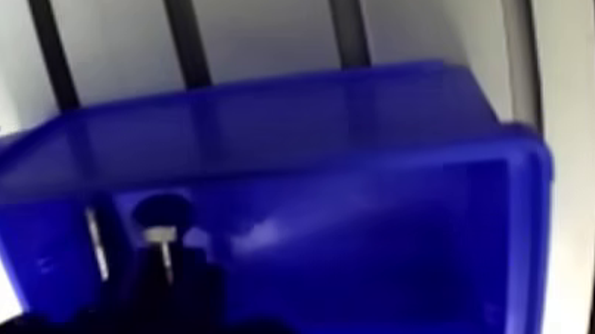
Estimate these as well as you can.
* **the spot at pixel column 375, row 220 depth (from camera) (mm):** 184
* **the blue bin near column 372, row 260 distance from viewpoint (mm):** 189
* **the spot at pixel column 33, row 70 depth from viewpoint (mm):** 184
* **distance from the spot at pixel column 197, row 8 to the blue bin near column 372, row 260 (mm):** 100
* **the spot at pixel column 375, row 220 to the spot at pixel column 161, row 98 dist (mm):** 79
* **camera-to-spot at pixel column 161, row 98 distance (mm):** 175
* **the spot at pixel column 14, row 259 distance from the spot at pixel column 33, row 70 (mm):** 67
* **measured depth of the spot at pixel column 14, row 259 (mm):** 177
